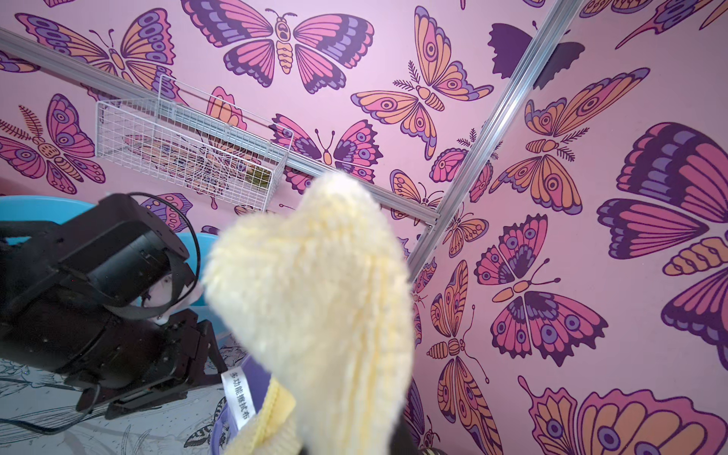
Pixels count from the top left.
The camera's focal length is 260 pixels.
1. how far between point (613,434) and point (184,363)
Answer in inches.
Roughly 18.2 in.
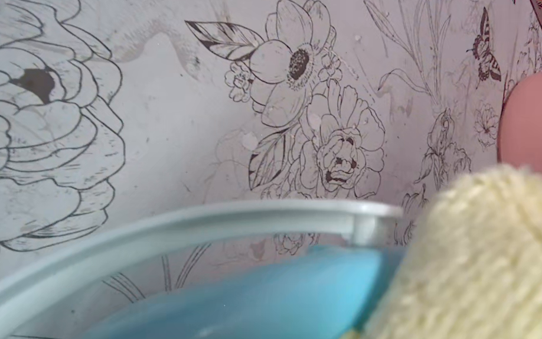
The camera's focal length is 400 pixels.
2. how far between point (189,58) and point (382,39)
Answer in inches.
Roughly 6.9 in.
